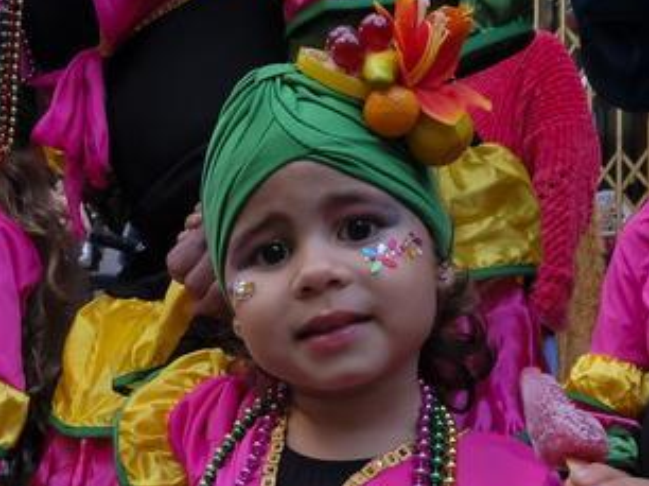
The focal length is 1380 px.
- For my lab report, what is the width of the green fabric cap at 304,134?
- 19.0 centimeters
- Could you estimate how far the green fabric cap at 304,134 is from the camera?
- 117.0 centimeters
